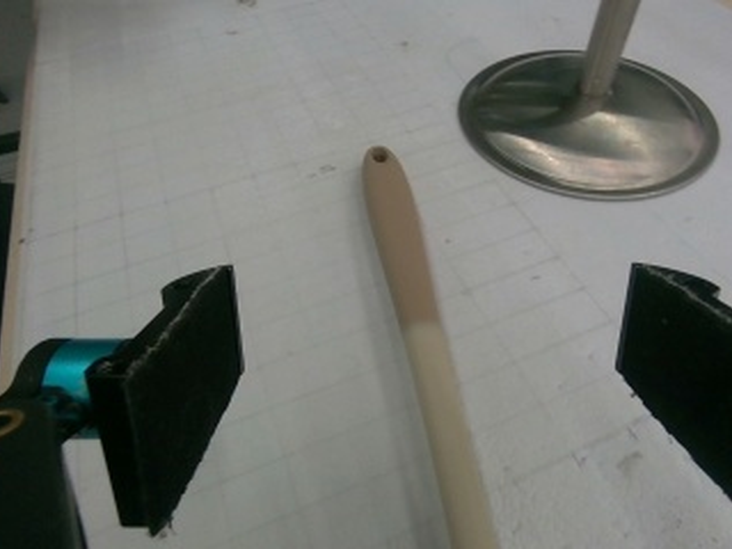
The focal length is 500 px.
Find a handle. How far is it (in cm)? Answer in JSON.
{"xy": [403, 245], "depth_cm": 21.8}
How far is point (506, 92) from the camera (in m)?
0.307
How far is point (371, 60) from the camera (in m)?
0.348
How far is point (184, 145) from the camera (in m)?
0.297
